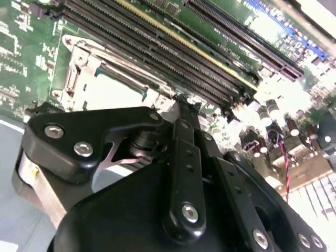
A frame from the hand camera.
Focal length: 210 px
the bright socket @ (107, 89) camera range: 0.164 metres
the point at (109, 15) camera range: 0.134 metres
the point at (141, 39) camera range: 0.140 metres
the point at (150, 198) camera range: 0.070 metres
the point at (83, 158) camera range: 0.070 metres
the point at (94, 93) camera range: 0.169 metres
